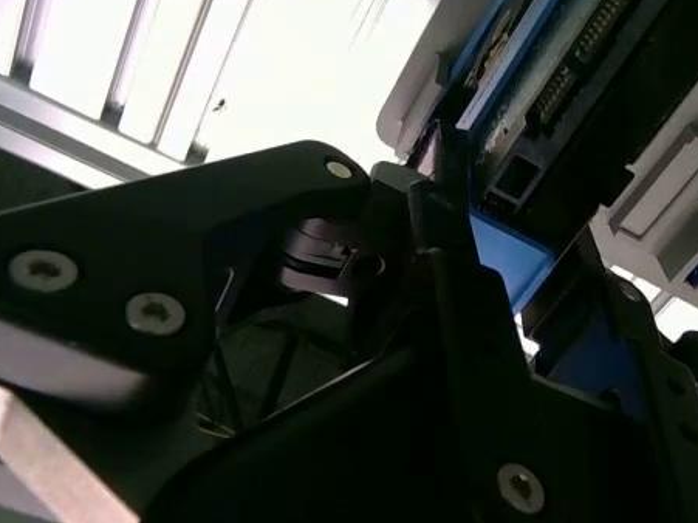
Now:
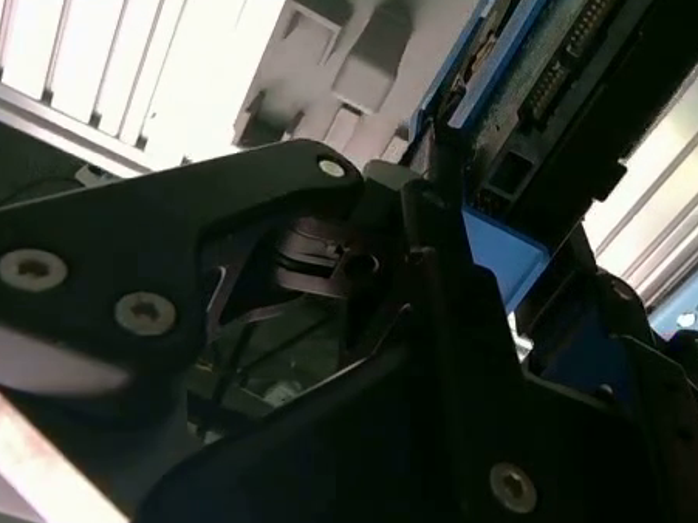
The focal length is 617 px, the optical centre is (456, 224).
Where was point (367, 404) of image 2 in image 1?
on the gripper
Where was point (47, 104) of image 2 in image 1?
[21, 86]
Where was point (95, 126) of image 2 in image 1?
[111, 126]
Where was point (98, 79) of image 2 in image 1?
[120, 35]
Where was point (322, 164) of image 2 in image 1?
on the gripper
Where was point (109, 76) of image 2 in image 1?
[141, 29]
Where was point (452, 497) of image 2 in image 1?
on the gripper
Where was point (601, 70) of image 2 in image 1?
moved
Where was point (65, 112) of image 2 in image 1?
[56, 100]
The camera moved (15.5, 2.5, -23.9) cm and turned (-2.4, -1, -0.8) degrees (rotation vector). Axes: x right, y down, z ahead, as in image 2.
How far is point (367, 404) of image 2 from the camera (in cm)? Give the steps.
In image 1: it moves with the camera, so can't triangulate
Depth ≈ 7.3 cm
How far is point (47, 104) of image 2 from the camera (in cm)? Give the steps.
In image 1: (21, 86)
Lens distortion: too large to triangulate
Depth ≈ 50.9 cm
